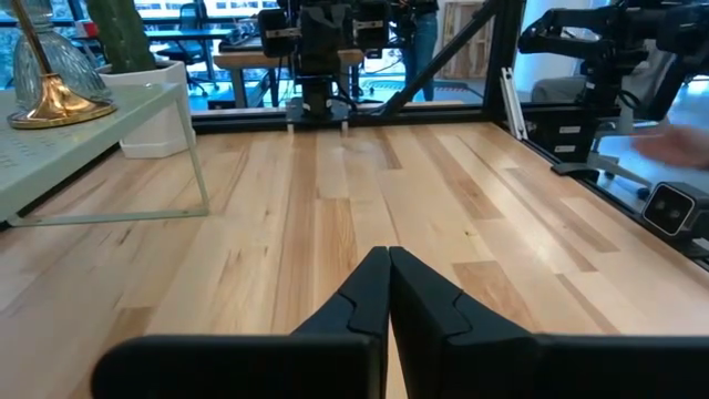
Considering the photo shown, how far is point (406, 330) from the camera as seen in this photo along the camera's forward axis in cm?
8.2

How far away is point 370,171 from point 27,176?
0.43 meters

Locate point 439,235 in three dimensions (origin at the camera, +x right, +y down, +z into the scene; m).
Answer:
(0.093, 0.036, 0.405)

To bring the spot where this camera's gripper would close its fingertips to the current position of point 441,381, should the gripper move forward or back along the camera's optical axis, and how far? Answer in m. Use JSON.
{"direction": "back", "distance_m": 0.050}

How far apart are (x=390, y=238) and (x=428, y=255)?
0.05m

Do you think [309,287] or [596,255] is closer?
[309,287]

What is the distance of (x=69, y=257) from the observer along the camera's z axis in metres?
0.38

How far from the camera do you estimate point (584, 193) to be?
48.1 cm

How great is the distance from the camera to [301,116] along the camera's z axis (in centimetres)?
73.5

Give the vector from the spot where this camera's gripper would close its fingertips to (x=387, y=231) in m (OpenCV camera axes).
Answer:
(0.025, 0.013, 0.304)

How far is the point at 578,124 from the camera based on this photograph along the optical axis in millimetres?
777

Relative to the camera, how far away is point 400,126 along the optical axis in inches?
29.76

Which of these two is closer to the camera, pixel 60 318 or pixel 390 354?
pixel 390 354

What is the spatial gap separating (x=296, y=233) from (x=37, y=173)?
25.3 cm

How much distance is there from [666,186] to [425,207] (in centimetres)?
25.4

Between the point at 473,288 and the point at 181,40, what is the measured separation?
202.47 inches

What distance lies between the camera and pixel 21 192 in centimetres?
17.3

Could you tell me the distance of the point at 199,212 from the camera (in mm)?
456

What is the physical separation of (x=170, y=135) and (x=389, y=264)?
25.08 inches

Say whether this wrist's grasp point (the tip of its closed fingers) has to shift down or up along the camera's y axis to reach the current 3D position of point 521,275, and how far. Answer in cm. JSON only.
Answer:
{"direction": "down", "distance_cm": 5.0}

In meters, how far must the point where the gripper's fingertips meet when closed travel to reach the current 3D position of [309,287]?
0.24

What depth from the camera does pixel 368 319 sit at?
2.46 inches

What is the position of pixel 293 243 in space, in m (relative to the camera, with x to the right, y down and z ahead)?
(-0.071, 0.044, 0.397)

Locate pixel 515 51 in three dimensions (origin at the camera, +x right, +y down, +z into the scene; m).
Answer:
(0.320, -0.306, 0.717)

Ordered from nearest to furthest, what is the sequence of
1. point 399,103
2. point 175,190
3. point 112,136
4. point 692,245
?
point 112,136, point 692,245, point 175,190, point 399,103

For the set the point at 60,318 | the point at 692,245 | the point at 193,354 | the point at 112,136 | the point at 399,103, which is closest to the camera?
the point at 193,354

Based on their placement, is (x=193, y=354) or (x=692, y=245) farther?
(x=692, y=245)
